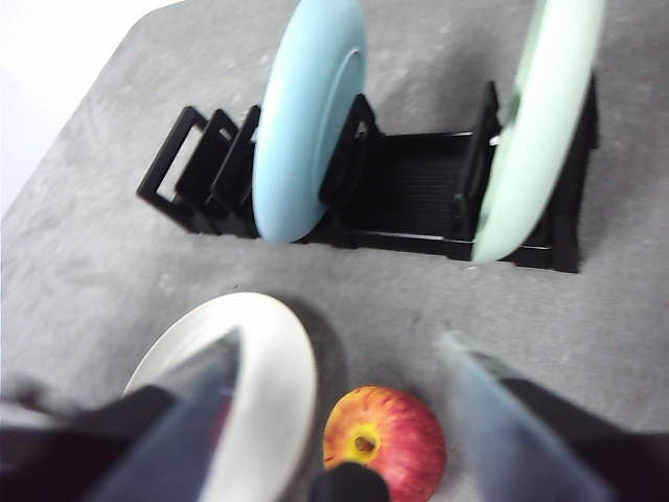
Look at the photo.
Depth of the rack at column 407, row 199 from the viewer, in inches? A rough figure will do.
16 in or so.

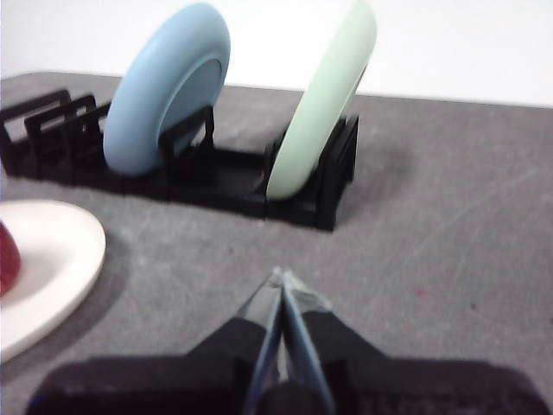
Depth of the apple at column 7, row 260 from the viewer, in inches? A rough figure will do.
11 in or so.

